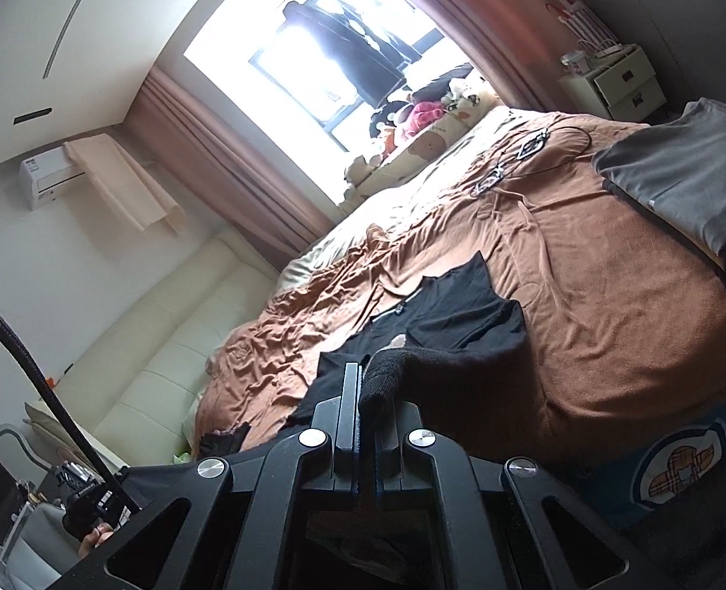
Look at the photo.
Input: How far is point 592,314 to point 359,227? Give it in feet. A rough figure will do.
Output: 4
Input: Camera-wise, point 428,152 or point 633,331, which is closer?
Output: point 633,331
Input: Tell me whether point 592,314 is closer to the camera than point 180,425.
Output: Yes
